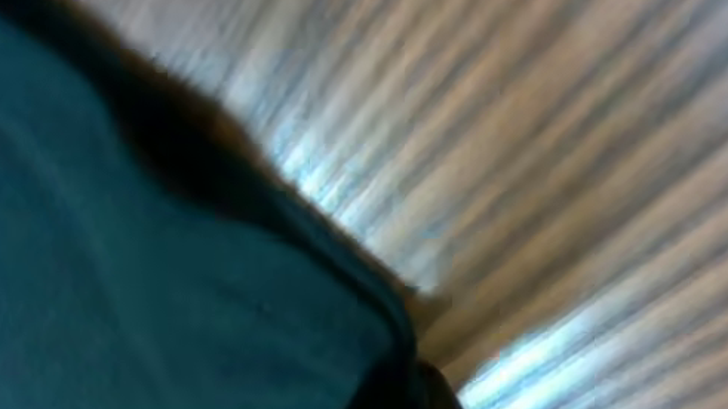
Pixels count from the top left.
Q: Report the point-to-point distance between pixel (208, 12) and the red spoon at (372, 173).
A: not in view
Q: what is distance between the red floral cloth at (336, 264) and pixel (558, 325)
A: not in this picture
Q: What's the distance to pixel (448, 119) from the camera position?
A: approximately 70 millimeters
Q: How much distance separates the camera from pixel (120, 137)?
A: approximately 85 millimeters
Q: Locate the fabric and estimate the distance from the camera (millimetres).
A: (110, 251), 97 millimeters
